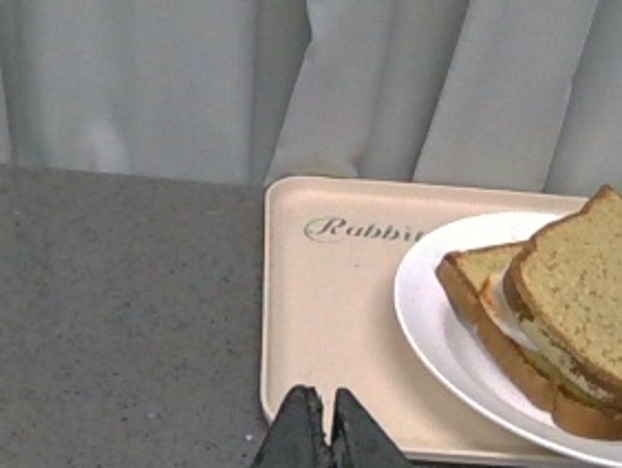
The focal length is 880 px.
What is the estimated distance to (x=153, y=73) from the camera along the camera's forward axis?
0.616m

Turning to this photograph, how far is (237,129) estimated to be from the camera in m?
0.640

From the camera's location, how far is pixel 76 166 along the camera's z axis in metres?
0.661

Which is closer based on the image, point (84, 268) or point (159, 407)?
point (159, 407)

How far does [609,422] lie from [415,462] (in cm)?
10.4

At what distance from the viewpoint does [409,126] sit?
64.9 cm

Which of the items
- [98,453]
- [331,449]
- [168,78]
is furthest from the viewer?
[168,78]

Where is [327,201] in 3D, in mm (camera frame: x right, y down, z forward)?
(11, -23, 658)

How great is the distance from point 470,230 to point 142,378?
0.801ft

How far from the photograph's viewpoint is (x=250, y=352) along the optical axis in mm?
512

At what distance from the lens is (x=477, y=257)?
54.2 cm

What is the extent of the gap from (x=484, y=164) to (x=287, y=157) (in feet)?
0.472

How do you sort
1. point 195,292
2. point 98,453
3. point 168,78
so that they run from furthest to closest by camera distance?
1. point 168,78
2. point 195,292
3. point 98,453

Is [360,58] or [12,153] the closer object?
[360,58]

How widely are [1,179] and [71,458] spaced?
28.7 centimetres

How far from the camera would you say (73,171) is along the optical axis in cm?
66.4

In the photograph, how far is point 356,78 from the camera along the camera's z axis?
61.0 centimetres

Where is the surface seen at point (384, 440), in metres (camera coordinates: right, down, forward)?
(0.007, 0.020, 0.087)

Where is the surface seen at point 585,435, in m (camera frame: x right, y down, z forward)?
(0.144, 0.107, 0.477)

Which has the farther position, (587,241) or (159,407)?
(587,241)

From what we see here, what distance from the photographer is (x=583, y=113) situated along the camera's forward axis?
656mm

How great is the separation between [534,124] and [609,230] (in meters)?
0.141

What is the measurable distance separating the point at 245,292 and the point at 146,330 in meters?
0.073
